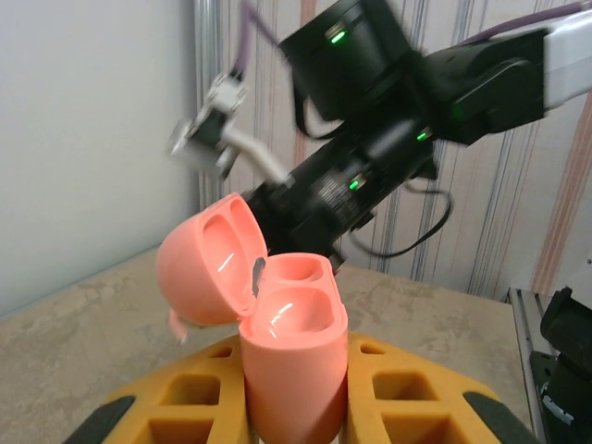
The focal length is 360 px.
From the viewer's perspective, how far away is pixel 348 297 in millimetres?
657

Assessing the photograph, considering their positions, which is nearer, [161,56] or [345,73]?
[345,73]

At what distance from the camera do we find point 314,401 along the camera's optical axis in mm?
67

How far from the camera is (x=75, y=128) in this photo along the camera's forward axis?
0.68m

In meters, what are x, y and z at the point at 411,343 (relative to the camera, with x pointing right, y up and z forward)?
(0.177, -0.182, 0.540)

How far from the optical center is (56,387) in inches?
16.87

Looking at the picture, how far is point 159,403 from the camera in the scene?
2.46 inches

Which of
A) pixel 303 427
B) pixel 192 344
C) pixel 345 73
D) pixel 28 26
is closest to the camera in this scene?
pixel 303 427

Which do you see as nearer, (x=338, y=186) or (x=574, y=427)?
(x=338, y=186)

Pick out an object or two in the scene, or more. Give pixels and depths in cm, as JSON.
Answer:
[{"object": "pink case", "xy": [291, 343], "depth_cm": 6.4}]

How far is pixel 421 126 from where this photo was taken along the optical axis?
241 millimetres

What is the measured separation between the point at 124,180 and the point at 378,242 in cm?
58.6

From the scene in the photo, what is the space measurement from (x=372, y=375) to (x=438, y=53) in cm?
27.3

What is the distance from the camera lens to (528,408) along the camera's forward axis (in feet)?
1.44

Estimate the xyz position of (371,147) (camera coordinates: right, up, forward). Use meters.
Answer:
(0.051, 0.048, 0.233)

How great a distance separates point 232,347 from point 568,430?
0.49 metres

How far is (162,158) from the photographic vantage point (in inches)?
35.07

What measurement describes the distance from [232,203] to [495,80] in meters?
0.20
